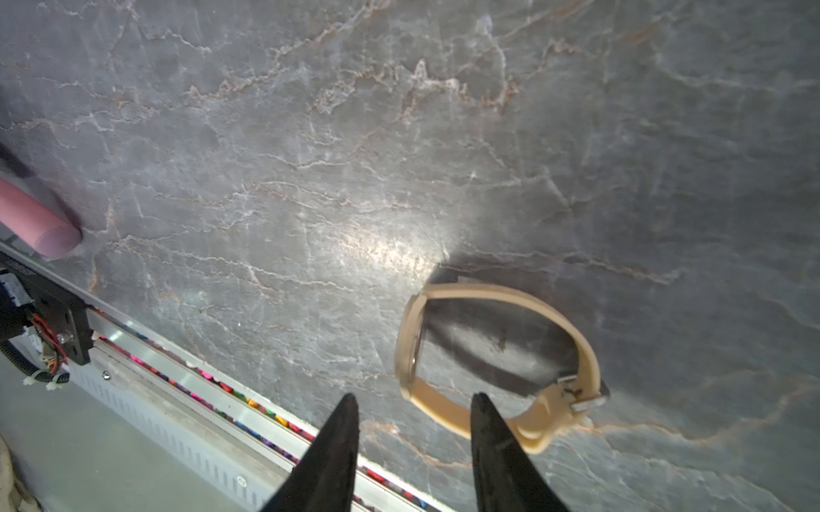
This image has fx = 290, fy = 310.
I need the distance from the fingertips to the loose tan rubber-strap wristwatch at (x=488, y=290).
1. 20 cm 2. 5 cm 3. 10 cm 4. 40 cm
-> 2
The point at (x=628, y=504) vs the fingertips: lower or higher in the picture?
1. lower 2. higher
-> 1
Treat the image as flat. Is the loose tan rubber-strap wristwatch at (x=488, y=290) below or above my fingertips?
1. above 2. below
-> 1
